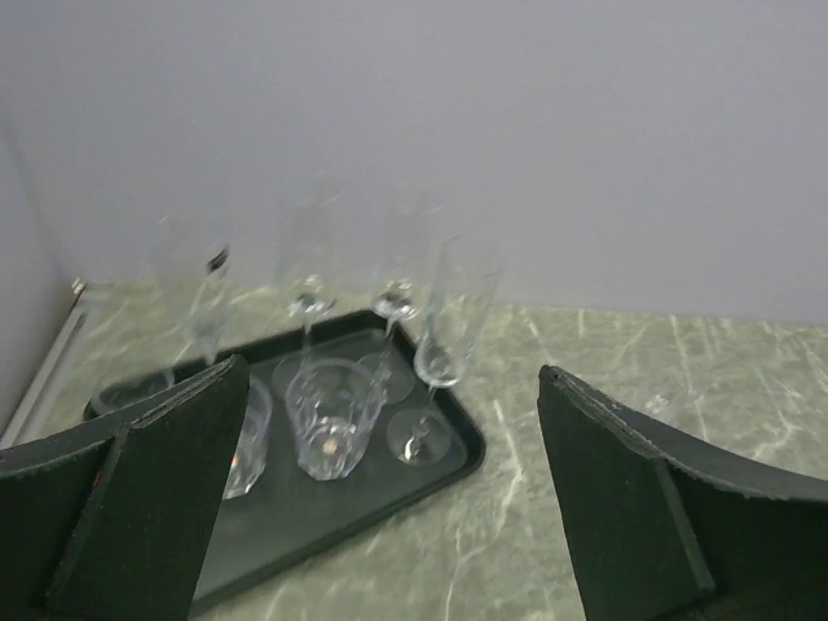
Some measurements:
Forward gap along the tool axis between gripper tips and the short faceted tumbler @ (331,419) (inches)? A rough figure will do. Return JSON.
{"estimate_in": 6}
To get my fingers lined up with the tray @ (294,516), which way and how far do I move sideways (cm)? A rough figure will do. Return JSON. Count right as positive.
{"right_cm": -10}
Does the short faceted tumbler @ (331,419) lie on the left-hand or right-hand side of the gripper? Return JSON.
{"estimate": "left"}
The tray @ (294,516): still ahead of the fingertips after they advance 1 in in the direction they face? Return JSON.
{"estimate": true}
